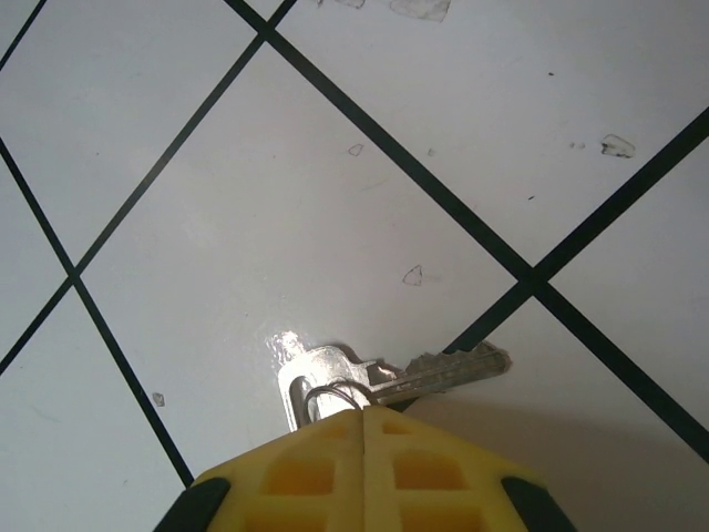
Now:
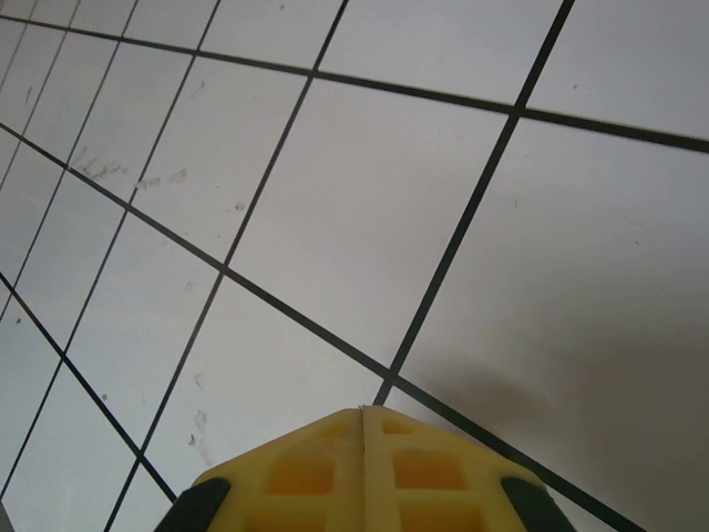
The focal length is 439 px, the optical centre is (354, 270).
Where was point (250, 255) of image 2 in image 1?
[631, 284]
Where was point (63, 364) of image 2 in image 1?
[72, 290]
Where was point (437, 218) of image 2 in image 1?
out of view
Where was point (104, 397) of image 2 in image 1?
[158, 399]
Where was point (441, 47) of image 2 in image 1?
out of view
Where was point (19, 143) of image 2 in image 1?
out of view
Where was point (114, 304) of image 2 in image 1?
[204, 227]
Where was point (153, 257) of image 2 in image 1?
[321, 169]
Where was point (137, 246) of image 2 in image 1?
[282, 128]
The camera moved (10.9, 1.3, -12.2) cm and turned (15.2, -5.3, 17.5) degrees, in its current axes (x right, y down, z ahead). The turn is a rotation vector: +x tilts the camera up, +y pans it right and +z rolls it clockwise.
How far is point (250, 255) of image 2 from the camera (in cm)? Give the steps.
In image 1: (631, 284)
Lens distortion: small
With the camera's turn undone = (631, 284) rotated by (-15.2, 5.3, -17.5) degrees = (706, 307)
Disparity in x = 706 − 250 = 456 px
Pixels from centre = 706 − 354 = 352 px
Depth = (focal length × move right − pixels from centre × move ahead) ÷ disparity = (439 × 10.9 − 352 × (-12.2)) ÷ 456 = (4785.1 − (-4294.4)) ÷ 456 = 9079.5 ÷ 456 = 19.9 cm
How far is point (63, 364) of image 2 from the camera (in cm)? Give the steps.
In image 1: (72, 290)
Lens distortion: small
With the camera's turn undone = (72, 290) rotated by (-15.2, 5.3, -17.5) degrees = (145, 487)
Disparity in y = 487 − 364 = 123 px
Pixels from centre = 487 − 270 = 217 px
Depth = (focal length × move down − pixels from centre × move ahead) ÷ disparity = (439 × 1.3 − 217 × (-12.2)) ÷ 123 = (570.7 − (-2647.4)) ÷ 123 = 3218.1 ÷ 123 = 26.2 cm
